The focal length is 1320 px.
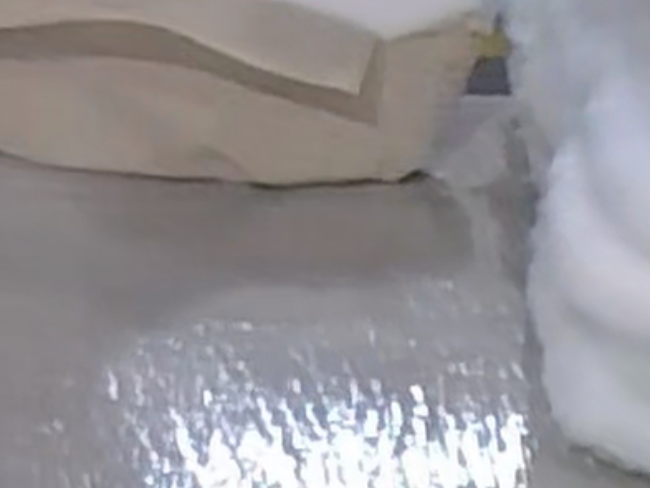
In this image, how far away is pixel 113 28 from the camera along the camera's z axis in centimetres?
97.1

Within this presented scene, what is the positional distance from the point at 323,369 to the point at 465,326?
115mm

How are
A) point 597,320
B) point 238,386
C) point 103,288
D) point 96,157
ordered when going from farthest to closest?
point 96,157
point 103,288
point 238,386
point 597,320

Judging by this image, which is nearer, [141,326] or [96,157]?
[141,326]

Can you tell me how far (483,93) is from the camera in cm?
115.5

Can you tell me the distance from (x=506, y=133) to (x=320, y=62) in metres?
0.25

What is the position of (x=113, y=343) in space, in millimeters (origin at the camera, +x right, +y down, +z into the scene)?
(-142, 67, 889)

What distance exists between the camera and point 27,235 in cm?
99.9

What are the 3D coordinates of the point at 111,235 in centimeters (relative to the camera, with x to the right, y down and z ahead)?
(-16.3, -0.6, 101.0)

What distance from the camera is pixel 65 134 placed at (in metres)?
1.05

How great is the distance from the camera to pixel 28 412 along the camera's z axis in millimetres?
834

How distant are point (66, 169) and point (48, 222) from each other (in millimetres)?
57

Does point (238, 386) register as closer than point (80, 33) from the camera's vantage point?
Yes

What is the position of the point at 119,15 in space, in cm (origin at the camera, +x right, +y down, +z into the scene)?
(-14.7, -16.4, 94.4)

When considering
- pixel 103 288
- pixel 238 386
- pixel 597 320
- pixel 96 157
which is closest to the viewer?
pixel 597 320

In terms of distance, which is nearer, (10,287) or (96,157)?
(10,287)

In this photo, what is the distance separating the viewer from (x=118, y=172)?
1.05 metres

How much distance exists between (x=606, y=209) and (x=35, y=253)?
0.44 metres

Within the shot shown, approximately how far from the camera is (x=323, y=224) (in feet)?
3.40

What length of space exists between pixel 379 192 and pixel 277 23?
188 mm

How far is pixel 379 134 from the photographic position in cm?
102.3

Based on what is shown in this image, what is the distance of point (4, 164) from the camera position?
3.453ft

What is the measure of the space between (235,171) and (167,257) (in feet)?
0.33
